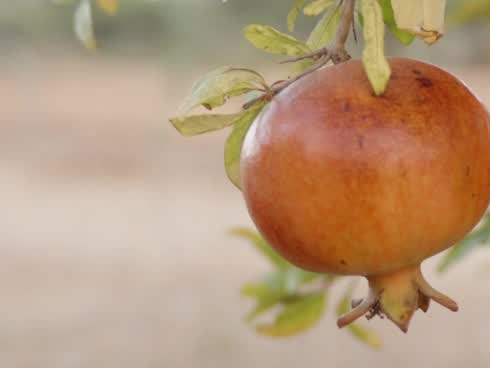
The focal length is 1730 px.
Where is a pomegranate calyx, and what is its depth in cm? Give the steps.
Pixel: (397, 298)
Opposite edges: (338, 318), (441, 291)
Size in pixels = sqrt((441 - 338)^2 + (318 - 291)^2) = 106 px
Physical size: about 3.6 cm
Depth = focal length * physical size / size in pixels = 1730 * 3.6 / 106 = 58.8 cm
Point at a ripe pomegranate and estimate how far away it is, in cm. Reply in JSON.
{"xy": [372, 177], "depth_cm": 54.2}
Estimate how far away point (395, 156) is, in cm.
54.4
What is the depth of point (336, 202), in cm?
54.4
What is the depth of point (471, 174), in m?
0.563
